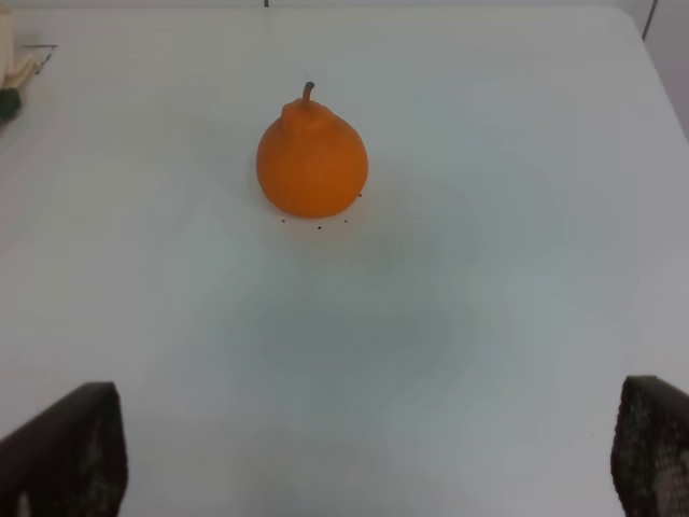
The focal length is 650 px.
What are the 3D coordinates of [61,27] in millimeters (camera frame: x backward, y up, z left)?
(-679, 238, 292)

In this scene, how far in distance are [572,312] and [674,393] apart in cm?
35.3

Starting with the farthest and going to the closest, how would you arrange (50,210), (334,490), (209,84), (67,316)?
(209,84) → (50,210) → (67,316) → (334,490)

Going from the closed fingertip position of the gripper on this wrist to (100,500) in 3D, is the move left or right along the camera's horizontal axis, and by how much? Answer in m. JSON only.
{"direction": "left", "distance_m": 0.046}

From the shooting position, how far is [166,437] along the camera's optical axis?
38.7 centimetres

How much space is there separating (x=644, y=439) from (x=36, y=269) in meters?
0.446

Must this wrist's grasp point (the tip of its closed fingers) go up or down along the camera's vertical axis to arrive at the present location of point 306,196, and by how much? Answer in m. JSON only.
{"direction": "up", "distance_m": 0.076}

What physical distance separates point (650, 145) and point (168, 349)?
0.433 meters

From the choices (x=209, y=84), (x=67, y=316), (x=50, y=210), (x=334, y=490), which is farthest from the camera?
(x=209, y=84)

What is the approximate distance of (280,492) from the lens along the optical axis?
0.365 m

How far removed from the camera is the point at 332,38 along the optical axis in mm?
676

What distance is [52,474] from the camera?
100 mm

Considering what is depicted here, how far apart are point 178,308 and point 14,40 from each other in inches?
15.52

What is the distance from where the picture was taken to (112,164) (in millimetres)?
545

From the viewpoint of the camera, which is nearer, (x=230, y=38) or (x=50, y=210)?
(x=50, y=210)

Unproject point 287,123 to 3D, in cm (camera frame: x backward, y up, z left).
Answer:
(-46.4, 9.6, 4.2)

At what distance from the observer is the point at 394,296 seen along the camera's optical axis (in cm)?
45.8

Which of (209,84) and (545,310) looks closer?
(545,310)

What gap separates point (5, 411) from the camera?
398 millimetres

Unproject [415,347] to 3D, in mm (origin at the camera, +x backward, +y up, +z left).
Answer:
(-430, -58, -45)

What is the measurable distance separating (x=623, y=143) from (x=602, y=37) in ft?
0.571

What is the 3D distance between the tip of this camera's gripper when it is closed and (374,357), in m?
0.307

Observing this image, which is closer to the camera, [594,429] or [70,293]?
[594,429]

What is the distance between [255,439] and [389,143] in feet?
0.950

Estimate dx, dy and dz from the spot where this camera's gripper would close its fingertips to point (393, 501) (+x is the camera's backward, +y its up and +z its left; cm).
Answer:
(-24.2, -10.3, -2.3)

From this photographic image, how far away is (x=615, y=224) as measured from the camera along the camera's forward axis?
0.507 metres

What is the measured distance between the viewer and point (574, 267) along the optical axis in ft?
1.566
